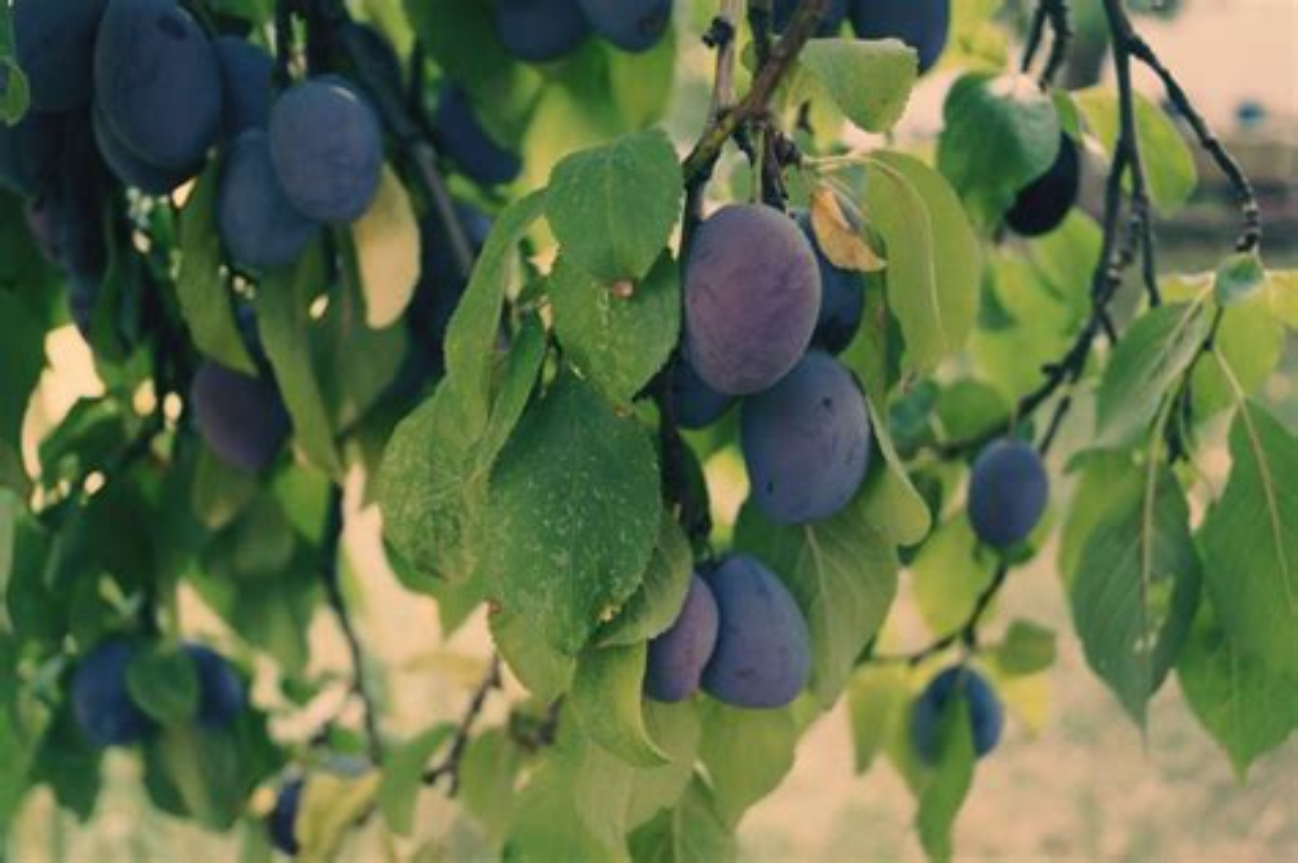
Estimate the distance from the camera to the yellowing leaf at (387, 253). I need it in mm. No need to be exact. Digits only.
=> 801
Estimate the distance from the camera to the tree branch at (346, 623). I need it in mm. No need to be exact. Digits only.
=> 986
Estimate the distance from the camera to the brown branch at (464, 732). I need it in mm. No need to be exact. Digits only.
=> 946
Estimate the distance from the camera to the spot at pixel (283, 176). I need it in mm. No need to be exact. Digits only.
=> 755
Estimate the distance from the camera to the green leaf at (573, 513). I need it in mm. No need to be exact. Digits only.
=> 637
